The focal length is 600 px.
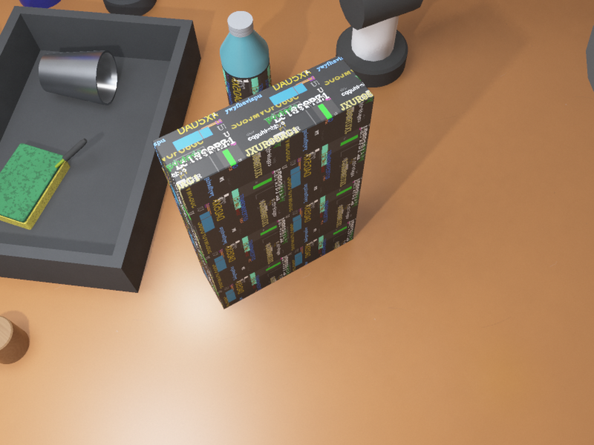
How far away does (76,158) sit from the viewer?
816 millimetres

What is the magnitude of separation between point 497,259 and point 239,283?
0.319 metres

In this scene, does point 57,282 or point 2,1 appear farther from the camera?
point 2,1

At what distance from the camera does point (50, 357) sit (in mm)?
690

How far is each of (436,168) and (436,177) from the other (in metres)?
0.014

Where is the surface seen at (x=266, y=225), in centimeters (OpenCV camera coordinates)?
(-3.1, 0.3, 59.7)

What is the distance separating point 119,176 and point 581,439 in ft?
2.090

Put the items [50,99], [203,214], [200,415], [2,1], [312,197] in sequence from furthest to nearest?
[2,1] > [50,99] > [200,415] > [312,197] > [203,214]

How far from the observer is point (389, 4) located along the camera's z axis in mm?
748

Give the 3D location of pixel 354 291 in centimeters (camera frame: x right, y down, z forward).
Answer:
(6.9, 8.3, 72.2)

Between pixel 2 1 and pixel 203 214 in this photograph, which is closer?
pixel 203 214

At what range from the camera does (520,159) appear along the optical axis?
0.806 meters

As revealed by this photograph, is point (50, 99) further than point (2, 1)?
No

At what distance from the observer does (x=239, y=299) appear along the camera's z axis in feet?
2.339

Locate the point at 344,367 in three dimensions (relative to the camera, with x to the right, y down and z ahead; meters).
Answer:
(0.053, 0.165, 0.679)

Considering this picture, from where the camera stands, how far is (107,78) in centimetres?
86.6

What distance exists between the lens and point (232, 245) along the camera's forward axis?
592mm

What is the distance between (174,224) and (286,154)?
0.998 ft

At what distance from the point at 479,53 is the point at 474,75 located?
4.4 centimetres

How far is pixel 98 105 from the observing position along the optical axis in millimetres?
858

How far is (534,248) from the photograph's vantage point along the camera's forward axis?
2.443 feet

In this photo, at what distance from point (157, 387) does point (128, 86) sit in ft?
1.455

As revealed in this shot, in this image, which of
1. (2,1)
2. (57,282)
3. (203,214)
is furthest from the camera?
(2,1)
